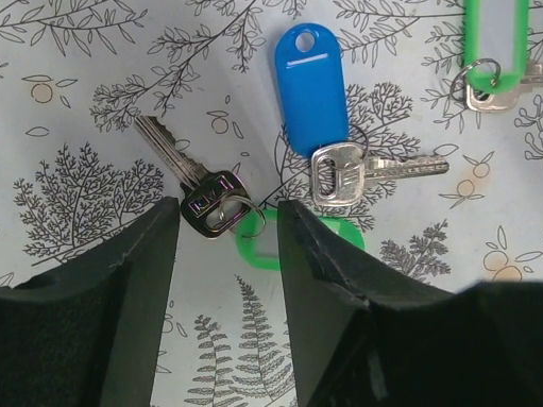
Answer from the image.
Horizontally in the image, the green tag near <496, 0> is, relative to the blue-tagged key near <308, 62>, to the right.
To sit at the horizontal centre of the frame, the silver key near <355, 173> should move left.
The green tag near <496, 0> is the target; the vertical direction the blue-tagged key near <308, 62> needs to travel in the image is up.
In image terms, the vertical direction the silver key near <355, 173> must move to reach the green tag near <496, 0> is up.
